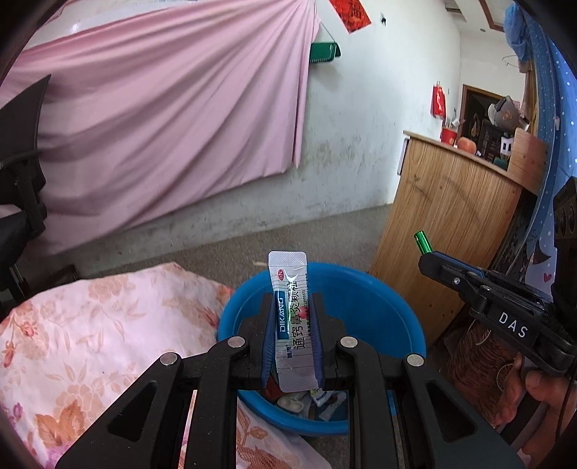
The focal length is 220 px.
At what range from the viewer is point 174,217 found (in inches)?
37.75

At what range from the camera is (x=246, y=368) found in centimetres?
6.3

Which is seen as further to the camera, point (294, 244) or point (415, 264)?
point (294, 244)

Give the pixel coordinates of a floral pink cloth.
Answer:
(90, 332)

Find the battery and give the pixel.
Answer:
(423, 242)

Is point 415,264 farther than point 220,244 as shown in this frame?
No

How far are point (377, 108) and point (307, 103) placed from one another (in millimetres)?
670

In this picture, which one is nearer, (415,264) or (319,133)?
(415,264)

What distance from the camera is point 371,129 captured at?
1.419 m

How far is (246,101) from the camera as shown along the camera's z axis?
0.809m

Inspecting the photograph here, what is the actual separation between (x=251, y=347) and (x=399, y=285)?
2.569ft

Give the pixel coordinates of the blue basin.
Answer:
(379, 307)

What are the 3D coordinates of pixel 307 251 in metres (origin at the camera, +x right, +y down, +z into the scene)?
(0.098, 0.043, 1.201)

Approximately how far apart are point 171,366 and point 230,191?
43.02 inches

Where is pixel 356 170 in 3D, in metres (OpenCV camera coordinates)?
(0.500, -0.546, 1.538)

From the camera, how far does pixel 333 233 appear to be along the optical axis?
1.404 m

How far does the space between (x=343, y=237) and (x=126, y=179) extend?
1.233 meters

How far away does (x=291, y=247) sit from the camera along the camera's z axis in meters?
1.212

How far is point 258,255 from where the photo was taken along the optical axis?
1123 millimetres

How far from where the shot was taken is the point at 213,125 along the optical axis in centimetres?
78.8
